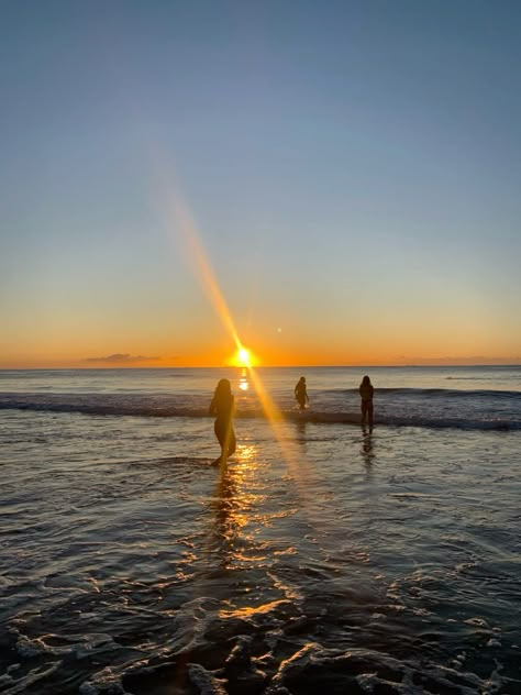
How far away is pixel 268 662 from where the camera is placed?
14.5 ft

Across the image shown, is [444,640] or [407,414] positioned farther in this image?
[407,414]

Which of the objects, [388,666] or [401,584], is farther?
[401,584]

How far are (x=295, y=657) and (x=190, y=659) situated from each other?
909 millimetres

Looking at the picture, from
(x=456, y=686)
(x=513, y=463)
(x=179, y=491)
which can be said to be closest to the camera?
(x=456, y=686)

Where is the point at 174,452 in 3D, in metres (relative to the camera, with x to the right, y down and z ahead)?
(-2.79, 3.39, 16.66)

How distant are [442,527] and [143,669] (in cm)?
559

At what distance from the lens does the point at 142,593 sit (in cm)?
580

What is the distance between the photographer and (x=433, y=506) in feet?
31.5

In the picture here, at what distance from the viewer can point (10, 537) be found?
25.6ft

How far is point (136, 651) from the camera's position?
181 inches

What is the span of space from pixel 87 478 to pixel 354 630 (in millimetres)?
8791

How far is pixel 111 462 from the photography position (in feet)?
47.8

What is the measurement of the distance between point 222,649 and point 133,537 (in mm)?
3528

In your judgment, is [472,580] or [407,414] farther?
[407,414]

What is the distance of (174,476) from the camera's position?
12500 millimetres

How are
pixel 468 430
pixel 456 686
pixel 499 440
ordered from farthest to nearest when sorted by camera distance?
pixel 468 430, pixel 499 440, pixel 456 686

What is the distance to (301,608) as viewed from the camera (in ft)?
17.7

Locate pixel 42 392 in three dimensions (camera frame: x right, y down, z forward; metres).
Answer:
(-28.64, 5.84, 67.62)

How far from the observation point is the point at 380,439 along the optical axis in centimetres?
2038

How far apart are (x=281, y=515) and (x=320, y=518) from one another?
704mm

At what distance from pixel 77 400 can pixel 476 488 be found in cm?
4142

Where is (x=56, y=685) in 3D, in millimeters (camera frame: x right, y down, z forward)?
(-1618, 2683, 4090)
